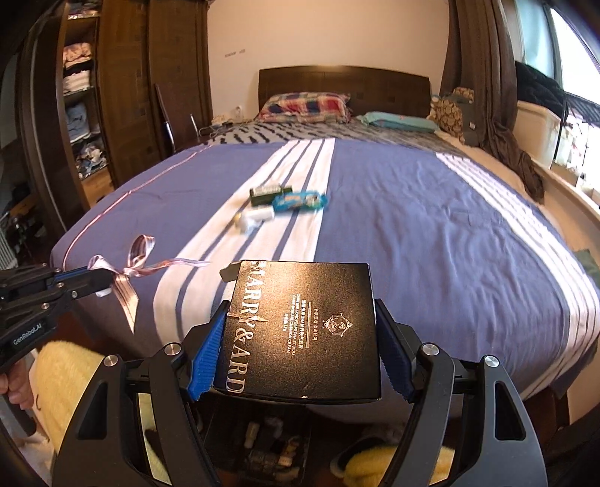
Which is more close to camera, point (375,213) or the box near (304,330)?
The box near (304,330)
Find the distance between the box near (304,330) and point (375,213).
Around 32.9 cm
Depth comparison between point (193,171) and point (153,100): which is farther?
Point (153,100)
